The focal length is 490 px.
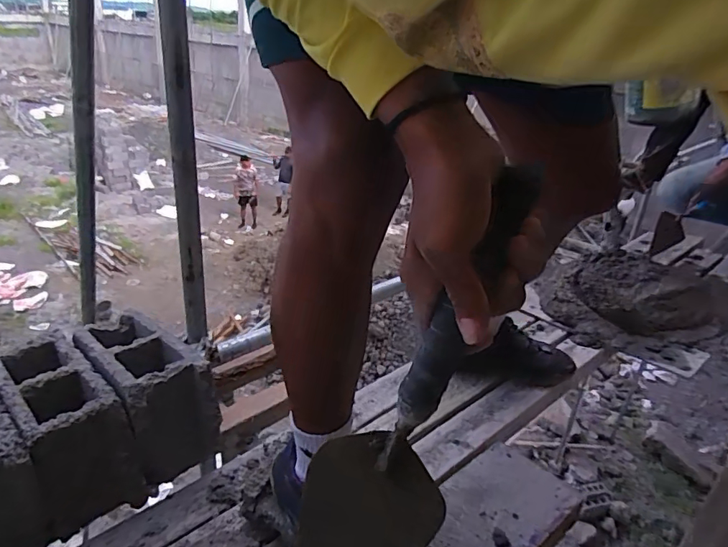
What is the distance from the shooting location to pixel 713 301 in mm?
1356

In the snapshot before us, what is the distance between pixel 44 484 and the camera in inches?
23.52

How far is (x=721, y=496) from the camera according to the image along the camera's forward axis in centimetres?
129.5

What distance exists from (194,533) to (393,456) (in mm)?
463

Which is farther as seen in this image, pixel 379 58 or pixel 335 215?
pixel 335 215

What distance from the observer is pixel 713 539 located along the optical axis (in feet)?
4.068

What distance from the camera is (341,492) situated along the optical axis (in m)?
0.357

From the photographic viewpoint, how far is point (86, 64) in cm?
97.8

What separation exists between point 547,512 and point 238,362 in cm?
65.8

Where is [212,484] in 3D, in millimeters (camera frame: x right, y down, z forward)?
(-239, 331, 742)

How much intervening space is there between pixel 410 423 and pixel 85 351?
2.092 feet

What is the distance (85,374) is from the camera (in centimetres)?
69.9

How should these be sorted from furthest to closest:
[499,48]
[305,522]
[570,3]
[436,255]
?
[305,522] → [436,255] → [499,48] → [570,3]

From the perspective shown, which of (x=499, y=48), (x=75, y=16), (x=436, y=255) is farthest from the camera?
(x=75, y=16)

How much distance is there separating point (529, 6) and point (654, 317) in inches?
51.91

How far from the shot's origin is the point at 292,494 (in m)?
0.602

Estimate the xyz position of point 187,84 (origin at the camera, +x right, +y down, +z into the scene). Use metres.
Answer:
(-0.321, -0.339, 0.866)

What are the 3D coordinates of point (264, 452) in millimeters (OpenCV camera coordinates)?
(-170, 303, 811)

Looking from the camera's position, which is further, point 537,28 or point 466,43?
point 466,43

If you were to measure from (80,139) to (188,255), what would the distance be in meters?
0.392

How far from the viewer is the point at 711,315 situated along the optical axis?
4.317 ft

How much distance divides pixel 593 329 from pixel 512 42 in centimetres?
118.7

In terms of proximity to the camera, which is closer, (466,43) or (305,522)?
(466,43)
